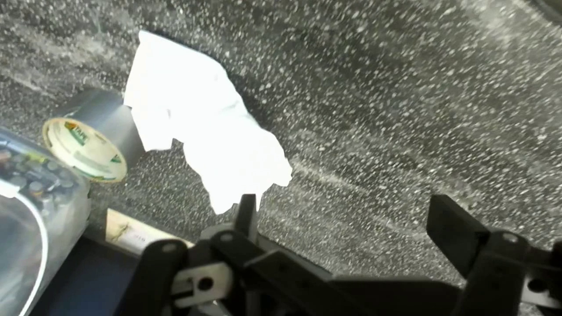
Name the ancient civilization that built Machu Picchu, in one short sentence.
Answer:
Machu Picchu was built by the Inca civilization.
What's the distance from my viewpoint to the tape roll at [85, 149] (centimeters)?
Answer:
35.3 cm
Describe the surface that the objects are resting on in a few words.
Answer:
A dark, white-speckled surface
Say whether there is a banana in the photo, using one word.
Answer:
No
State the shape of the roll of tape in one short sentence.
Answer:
The roll of tape is shaped like a hollow cylinder.
